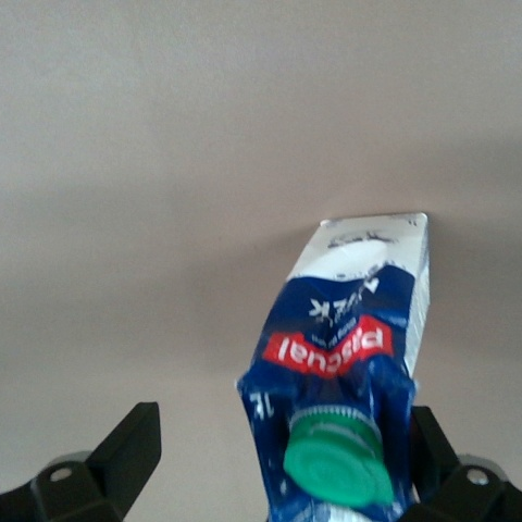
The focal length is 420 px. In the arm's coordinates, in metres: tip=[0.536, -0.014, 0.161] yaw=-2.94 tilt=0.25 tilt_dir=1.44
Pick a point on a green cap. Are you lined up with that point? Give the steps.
Green cap: at (333, 457)
Spot straight below the gripper: (288, 415)
Gap right in the image ≈ 0.019 m
Gap up in the image ≈ 0.013 m, after correcting for the viewing angle (in raw pixels, the point is below the landing spot)
Image right, in the arm's axes = (cos(yaw), sin(yaw)) = (cos(-2.94), sin(-2.94)) = (-0.980, -0.200)
Image up, in the arm's axes = (-sin(yaw), cos(yaw)) = (0.200, -0.980)
Move = gap right * image right + gap up * image up = 0.019 * (-0.980, -0.200) + 0.013 * (0.200, -0.980) = (-0.016, -0.017) m
Target = tip + move = (0.536, -0.014) + (-0.016, -0.017) = (0.520, -0.031) m
Length of the move = sqrt((-0.016)^2 + (-0.017)^2) = 0.023 m
Lined up (within 0.02 m)? 0.023 >= 0.02, so no
